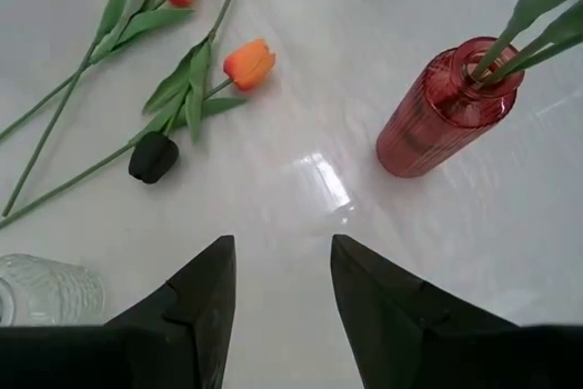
Determine how far the end effector tips are from the orange tulip seen at <249, 65>. [centimeters] 23.7
Which horizontal and vertical shift centers the end effector on the leaf seen at <202, 57>? [centimeters] Count right and down as positive. -5.5, -5.5
What lateral offset separates the red vase seen at <451, 109> from the gripper's fingertips? [centimeters] Positive means right. +10.4
Which side would I find the black tulip seen at <154, 156> on relative to my fingers, left or right? left
